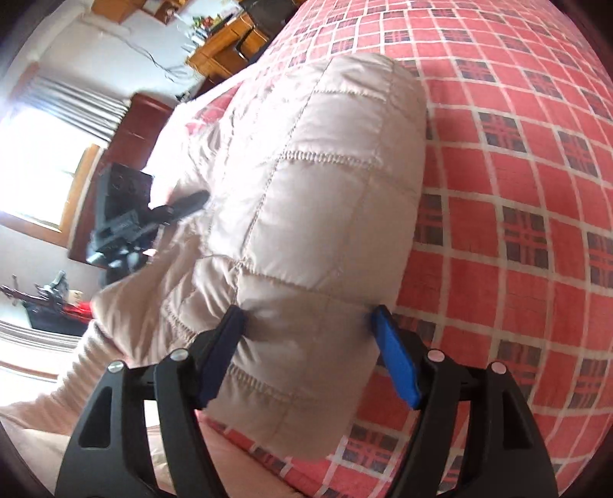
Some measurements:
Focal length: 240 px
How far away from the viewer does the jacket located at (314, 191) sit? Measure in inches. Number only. 4.8
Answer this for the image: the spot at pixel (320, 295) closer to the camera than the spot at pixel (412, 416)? Yes
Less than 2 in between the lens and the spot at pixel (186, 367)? No
